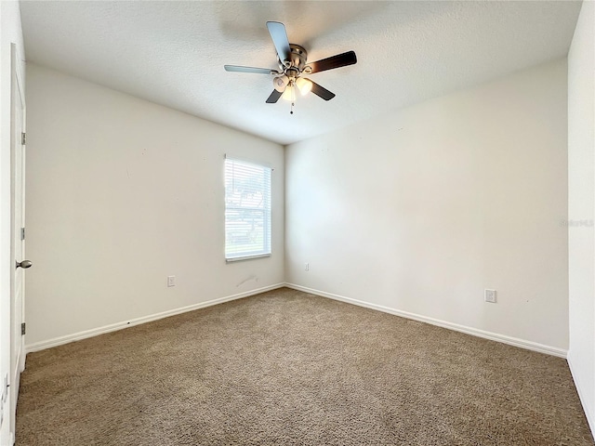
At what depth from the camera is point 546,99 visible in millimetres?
2203

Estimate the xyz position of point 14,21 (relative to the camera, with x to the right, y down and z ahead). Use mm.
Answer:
(-1632, -1160, 1492)

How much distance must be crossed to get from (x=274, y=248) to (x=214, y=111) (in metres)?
2.23

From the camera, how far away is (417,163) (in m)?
2.95

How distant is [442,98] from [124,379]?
150 inches

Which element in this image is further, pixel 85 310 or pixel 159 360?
pixel 85 310

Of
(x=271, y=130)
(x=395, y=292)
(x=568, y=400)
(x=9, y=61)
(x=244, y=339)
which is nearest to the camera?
(x=9, y=61)

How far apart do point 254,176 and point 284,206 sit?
781 mm

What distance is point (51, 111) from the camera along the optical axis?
233 cm

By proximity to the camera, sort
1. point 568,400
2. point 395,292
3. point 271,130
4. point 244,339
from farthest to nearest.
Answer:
1. point 271,130
2. point 395,292
3. point 244,339
4. point 568,400

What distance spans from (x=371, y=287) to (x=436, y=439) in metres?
2.06

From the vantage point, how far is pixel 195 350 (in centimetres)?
226

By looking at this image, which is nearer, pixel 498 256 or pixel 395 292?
pixel 498 256

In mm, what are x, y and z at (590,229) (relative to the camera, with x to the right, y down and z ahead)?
(1717, 41, 1516)

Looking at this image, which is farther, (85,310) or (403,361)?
(85,310)

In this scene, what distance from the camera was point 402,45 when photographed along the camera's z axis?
1993 millimetres

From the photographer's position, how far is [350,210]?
357 centimetres

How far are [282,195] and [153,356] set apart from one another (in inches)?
116

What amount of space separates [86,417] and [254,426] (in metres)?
0.97

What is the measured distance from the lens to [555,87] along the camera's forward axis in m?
2.16

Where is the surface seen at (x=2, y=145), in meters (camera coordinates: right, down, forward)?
(-1.31, -0.34, 1.15)

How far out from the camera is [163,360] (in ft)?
6.89

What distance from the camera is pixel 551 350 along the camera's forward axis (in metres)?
2.17
